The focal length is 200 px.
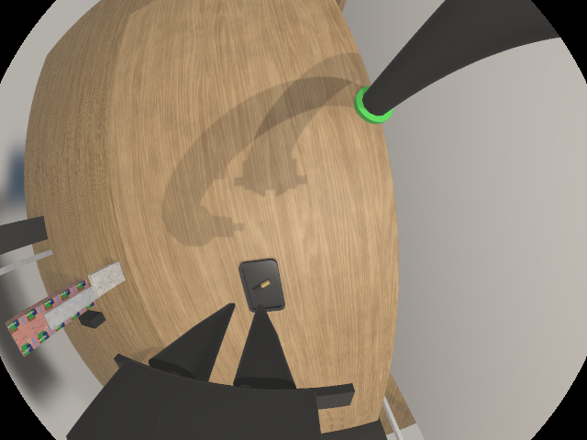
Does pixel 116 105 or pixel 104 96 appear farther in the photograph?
pixel 104 96

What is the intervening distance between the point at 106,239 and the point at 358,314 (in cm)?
205.6

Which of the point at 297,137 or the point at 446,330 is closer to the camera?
the point at 297,137

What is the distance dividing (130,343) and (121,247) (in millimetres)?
1262

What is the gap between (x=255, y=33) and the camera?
34.3cm

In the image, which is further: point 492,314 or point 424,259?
point 424,259

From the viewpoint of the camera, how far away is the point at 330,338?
1.531 ft

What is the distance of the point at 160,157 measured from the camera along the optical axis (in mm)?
387

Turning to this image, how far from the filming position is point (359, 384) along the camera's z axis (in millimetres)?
509

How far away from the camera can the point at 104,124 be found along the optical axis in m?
1.119

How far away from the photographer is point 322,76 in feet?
1.208

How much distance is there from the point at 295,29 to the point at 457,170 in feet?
1.741

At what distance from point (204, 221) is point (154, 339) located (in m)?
2.007

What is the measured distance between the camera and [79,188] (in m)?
1.196

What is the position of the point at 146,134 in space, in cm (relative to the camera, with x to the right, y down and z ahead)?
(-36.6, -21.3, 37.5)

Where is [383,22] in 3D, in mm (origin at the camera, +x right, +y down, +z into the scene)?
(302, -660, 389)

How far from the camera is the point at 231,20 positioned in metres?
0.331
